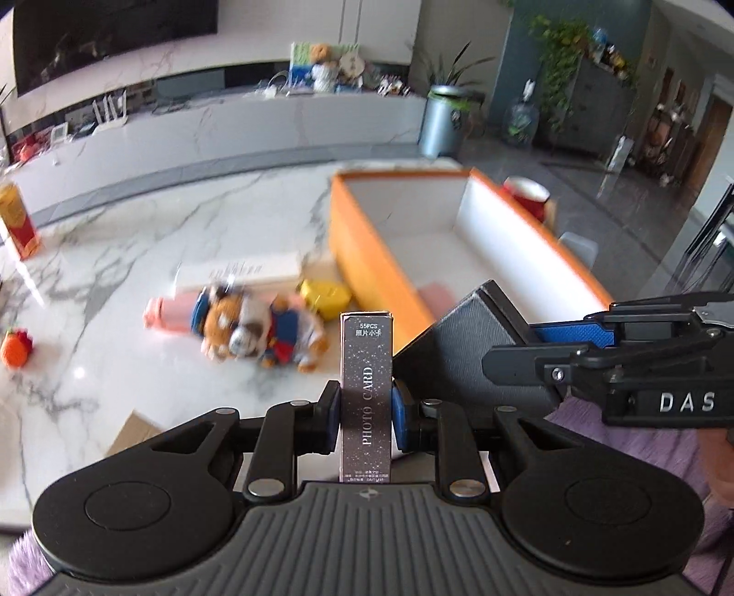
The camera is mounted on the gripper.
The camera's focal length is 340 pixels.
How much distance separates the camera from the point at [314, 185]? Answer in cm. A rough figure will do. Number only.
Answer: 62
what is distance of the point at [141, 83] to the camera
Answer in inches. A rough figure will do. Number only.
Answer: 50
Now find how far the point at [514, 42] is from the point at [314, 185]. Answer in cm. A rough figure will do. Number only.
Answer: 246
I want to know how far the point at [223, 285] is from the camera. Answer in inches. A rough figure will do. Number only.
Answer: 12
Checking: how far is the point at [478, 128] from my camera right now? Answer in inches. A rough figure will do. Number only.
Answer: 92
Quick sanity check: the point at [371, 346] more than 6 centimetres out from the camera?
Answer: yes
